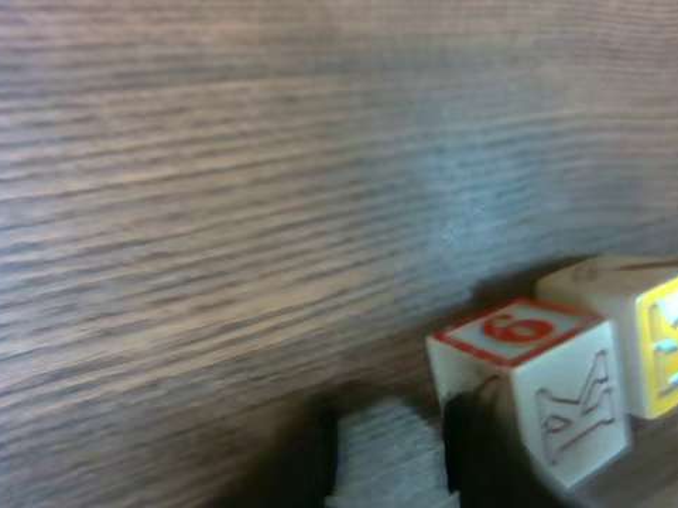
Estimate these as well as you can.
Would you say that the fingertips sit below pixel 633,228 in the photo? Yes.
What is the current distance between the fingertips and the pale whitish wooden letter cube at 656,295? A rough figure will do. The pale whitish wooden letter cube at 656,295 is 62 millimetres away.
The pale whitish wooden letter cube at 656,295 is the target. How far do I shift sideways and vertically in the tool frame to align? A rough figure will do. The sideways and vertical offset from the gripper's axis to the pale whitish wooden letter cube at 656,295 is 56 millimetres to the right and 22 millimetres up.
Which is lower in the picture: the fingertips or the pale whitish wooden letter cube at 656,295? The fingertips are lower in the picture.
